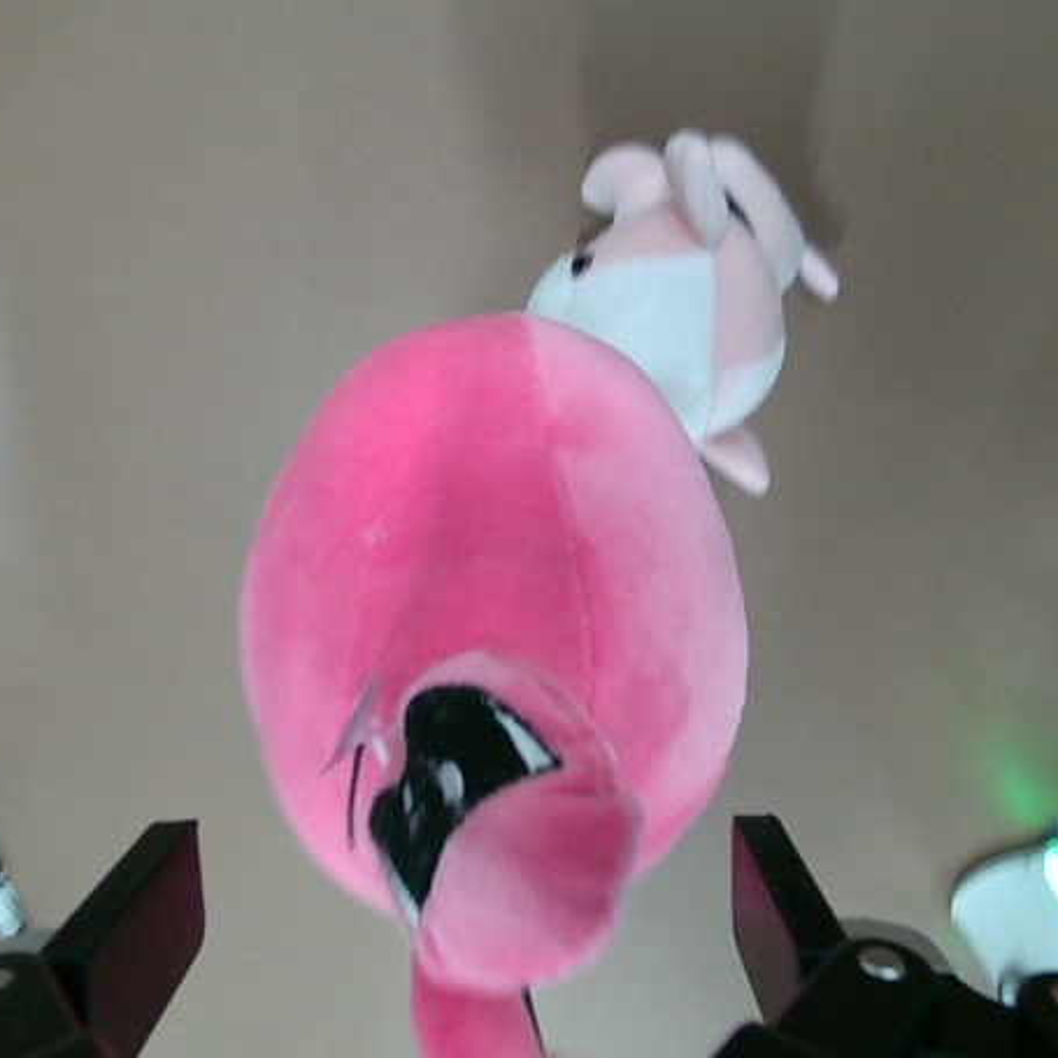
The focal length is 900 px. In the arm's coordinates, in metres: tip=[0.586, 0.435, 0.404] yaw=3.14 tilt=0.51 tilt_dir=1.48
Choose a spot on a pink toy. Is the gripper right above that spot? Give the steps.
Pink toy: pixel (498, 633)
Going straight down, the gripper lands at: (467, 831)
Gap right in the picture ≈ 0.005 m
Gap up in the picture ≈ 0.028 m
Picture right, in the arm's axes = (cos(yaw), sin(yaw)) = (cos(3.14), sin(3.14)) = (-1.000, 0.002)
Picture up, in the arm's axes = (-sin(yaw), cos(yaw)) = (-0.002, -1.000)
Move = gap right × picture right + gap up × picture up = 0.005 × (-1.000, 0.002) + 0.028 × (-0.002, -1.000) = (-0.005, -0.028) m
Target = tip + move = (0.586, 0.435) + (-0.005, -0.028) = (0.581, 0.407) m
Length of the move = √((-0.005)² + (-0.028)²) = 0.028 m
Lined up (within 0.02 m)? 0.028 ≥ 0.02, so no
